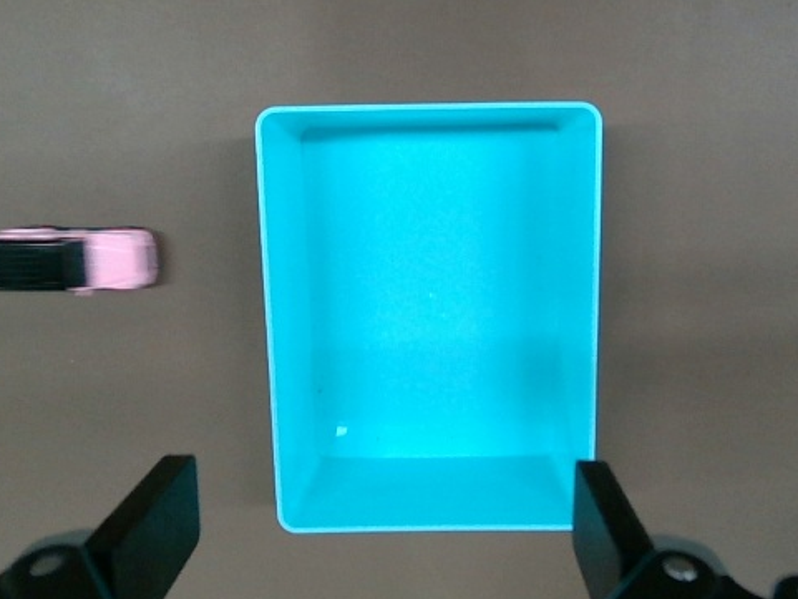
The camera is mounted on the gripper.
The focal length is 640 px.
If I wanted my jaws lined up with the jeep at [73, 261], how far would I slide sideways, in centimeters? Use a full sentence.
The sideways correction needed to align the end effector with the jeep at [73, 261] is 27.2cm to the left.
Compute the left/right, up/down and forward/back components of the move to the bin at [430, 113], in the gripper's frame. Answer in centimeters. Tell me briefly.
You'd move 1.1cm to the right, 11.5cm up and 31.4cm forward.
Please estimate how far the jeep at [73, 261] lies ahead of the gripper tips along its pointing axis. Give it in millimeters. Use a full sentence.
Counting only the direction the gripper points, the jeep at [73, 261] is ahead of the jaw tips by 348mm.
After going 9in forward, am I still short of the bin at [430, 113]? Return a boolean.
True
